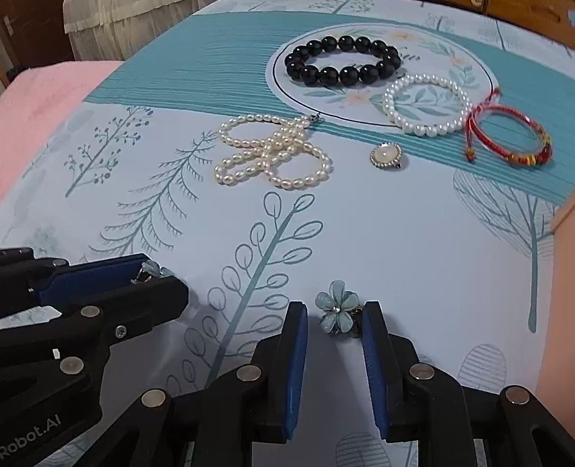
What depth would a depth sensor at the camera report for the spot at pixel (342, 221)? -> 0.154 metres
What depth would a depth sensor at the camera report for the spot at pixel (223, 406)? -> 0.066 metres
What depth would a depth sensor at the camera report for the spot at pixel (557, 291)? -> 0.107 metres
